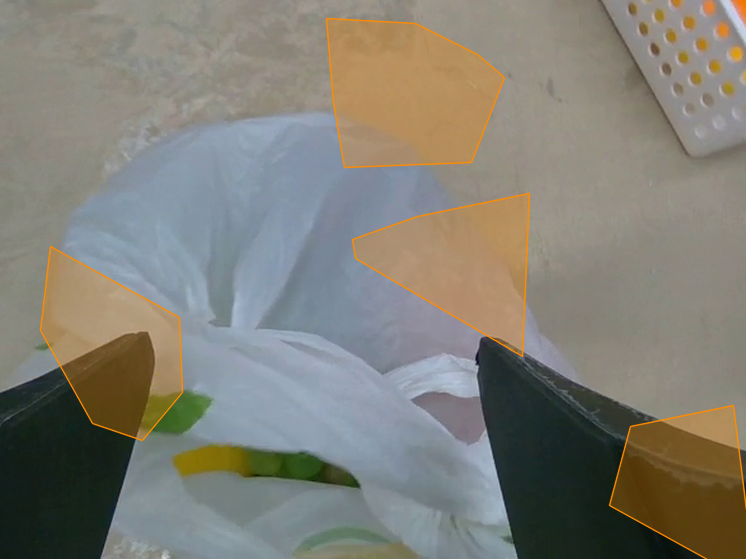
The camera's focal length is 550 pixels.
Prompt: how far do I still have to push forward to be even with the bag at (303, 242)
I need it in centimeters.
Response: 7.5 centimeters

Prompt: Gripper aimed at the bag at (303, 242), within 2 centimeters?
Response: no

